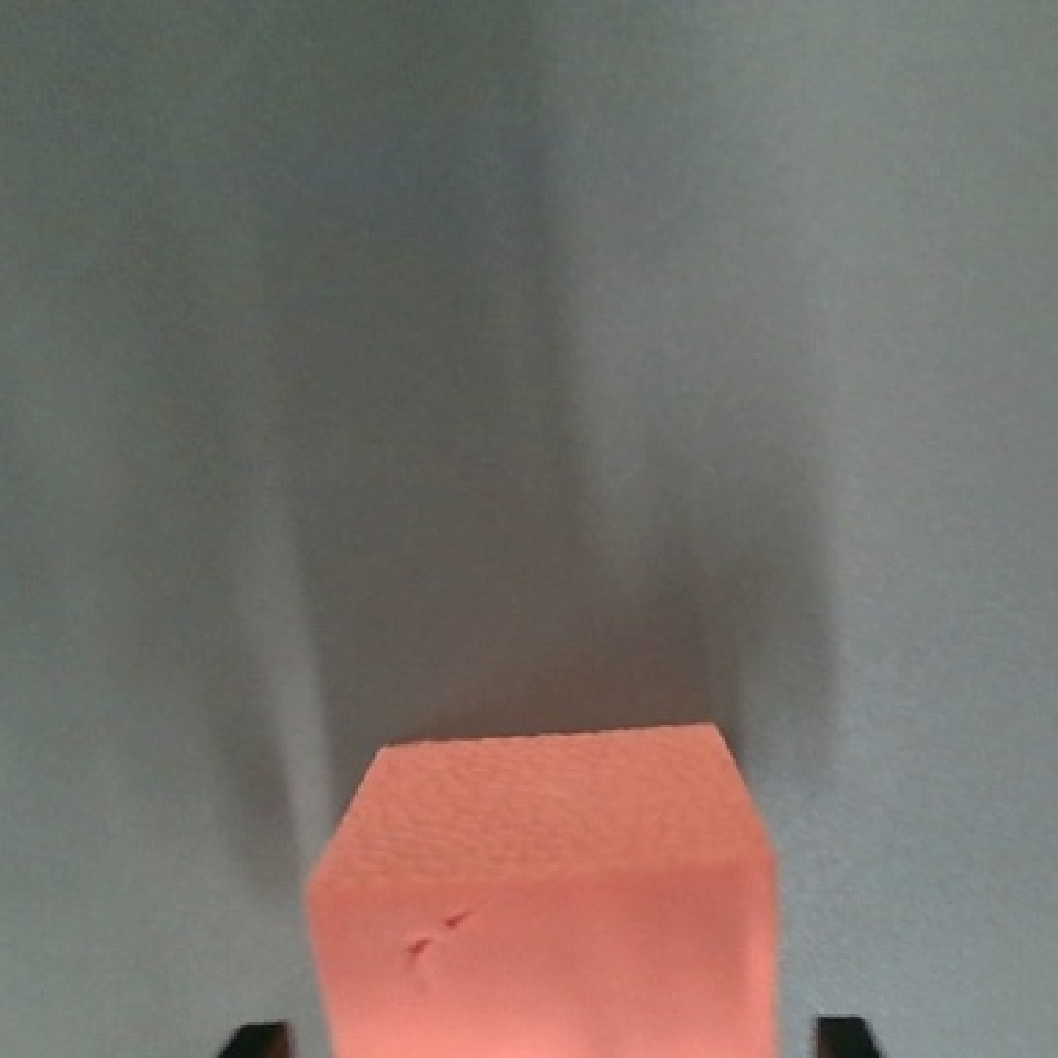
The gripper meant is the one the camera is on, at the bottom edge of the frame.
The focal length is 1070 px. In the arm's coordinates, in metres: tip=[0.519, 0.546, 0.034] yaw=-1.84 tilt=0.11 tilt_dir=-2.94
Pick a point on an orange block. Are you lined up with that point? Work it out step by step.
Orange block: at (549, 1023)
Where the gripper would land: (553, 1053)
Gap right in the picture ≈ 0.000 m
Gap up in the picture ≈ 0.020 m
Picture right, in the arm's axes = (cos(yaw), sin(yaw)) = (cos(-1.84), sin(-1.84)) = (-0.266, -0.964)
Picture up, in the arm's axes = (-sin(yaw), cos(yaw)) = (0.964, -0.266)
Move = gap right * picture right + gap up * picture up = 0.000 * (-0.266, -0.964) + 0.020 * (0.964, -0.266) = (0.019, -0.005) m
Goal = tip + move = (0.519, 0.546) + (0.019, -0.005) = (0.538, 0.541) m
Length of the move = sqrt(0.019^2 + (-0.005)^2) = 0.01965 m
Lined up (within 0.02 m)? 0.01965 < 0.02, so yes
